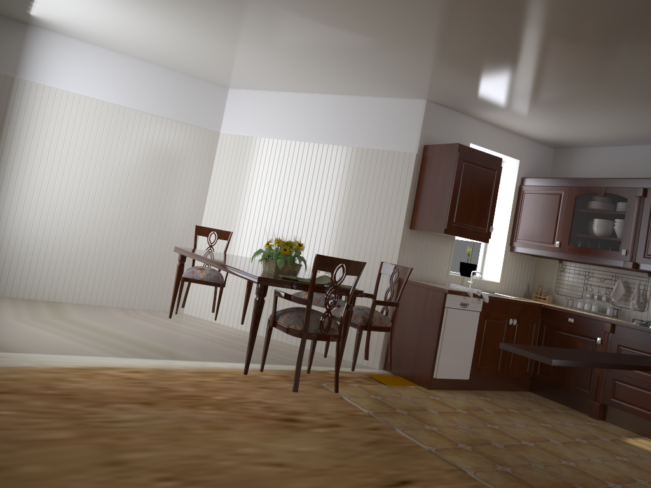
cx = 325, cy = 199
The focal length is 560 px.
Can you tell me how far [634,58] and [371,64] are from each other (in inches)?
72.2

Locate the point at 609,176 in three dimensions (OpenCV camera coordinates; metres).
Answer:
(2.78, -0.22, 5.50)

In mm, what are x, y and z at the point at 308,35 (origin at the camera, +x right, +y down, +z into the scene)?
(-121, -1178, 4041)

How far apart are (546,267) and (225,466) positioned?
4.46 meters

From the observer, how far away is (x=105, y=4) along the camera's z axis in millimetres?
4182

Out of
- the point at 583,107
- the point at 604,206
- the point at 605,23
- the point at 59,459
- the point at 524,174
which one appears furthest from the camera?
the point at 524,174

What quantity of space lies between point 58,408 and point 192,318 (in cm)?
302

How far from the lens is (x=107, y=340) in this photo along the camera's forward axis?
4.17 m

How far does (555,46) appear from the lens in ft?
11.3

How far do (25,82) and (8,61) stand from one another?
0.72ft

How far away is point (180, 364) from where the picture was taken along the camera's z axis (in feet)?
12.8

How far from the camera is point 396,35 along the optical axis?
374cm

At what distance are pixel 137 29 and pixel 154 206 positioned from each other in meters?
1.83

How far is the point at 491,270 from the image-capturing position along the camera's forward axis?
5.84 m

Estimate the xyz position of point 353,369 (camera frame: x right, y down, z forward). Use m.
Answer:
(0.19, 1.14, 3.75)

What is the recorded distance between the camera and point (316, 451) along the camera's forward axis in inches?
109

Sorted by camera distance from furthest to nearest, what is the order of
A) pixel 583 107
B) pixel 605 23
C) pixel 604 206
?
pixel 604 206 → pixel 583 107 → pixel 605 23

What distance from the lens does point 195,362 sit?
4016 mm

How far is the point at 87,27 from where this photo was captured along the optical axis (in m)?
4.83

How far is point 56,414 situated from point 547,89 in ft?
12.5

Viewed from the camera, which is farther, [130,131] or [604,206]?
[130,131]

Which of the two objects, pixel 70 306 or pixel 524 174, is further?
pixel 524 174

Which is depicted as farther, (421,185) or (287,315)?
(421,185)
